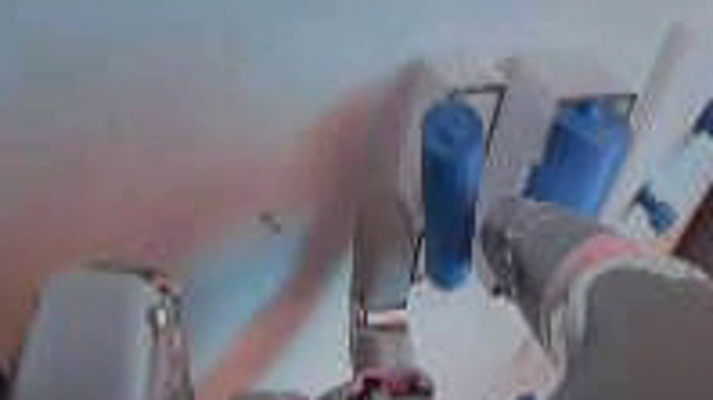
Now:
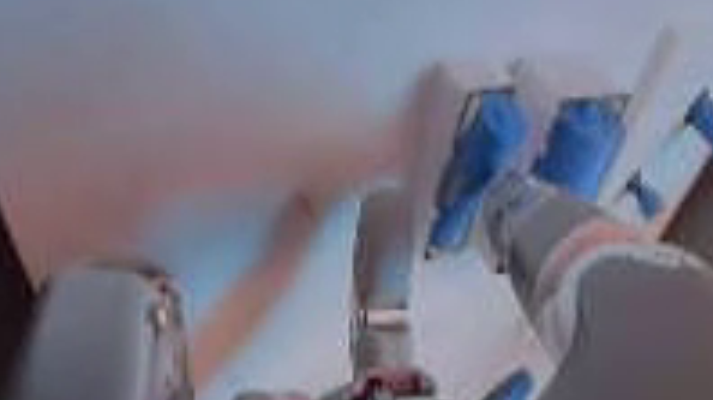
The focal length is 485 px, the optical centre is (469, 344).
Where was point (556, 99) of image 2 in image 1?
[553, 98]
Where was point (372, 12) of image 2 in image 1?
[338, 1]
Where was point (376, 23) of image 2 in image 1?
[343, 13]
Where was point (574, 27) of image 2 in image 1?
[573, 20]
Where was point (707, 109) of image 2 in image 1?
out of view
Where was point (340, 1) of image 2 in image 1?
out of view
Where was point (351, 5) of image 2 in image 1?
out of view
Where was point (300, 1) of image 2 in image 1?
out of view
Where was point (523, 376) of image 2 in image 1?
out of view
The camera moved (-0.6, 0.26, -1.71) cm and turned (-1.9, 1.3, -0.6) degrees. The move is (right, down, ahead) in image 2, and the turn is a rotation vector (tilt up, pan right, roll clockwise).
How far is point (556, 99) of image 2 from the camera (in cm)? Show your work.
Same point in image 1: (553, 98)
Lens distortion: too large to triangulate
Estimated depth ~ 14.1 cm
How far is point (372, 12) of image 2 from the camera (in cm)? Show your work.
Same point in image 1: (338, 1)
Lens distortion: too large to triangulate
Estimated depth ~ 10.6 cm
